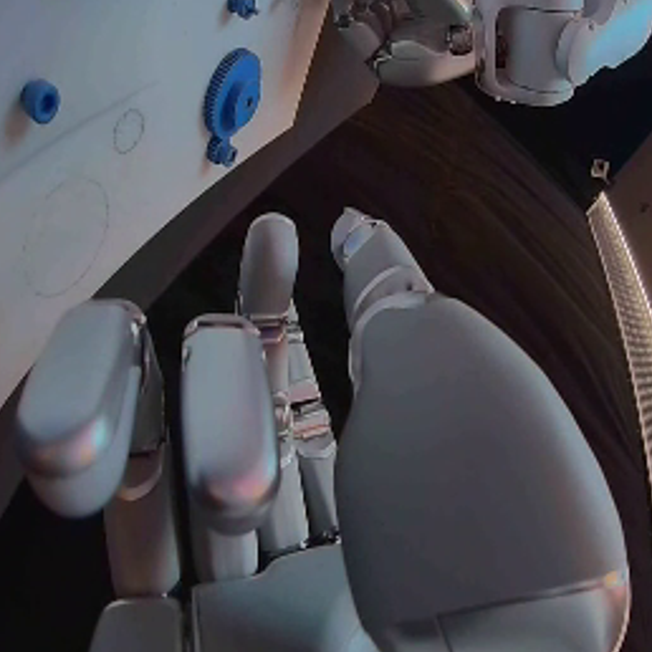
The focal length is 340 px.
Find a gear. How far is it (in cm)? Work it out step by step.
Location: (233, 89)
Edges: (207, 160), (251, 50)
Apparent span = √((251 − 207)² + (160 − 50)²) = 118 px
Actual span ≈ 8.2 cm
Distance = focal length × actual span ÷ apparent span = 340 × 8.2 ÷ 118 = 23.6 cm
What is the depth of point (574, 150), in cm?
225.8
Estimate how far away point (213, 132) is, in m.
0.23
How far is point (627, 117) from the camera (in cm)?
213.6
